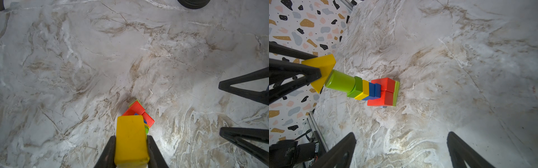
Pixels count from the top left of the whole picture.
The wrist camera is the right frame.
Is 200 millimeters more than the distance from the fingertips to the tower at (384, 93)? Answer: yes
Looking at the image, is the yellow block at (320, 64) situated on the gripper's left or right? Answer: left
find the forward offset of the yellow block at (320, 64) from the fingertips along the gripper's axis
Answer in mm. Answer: 74
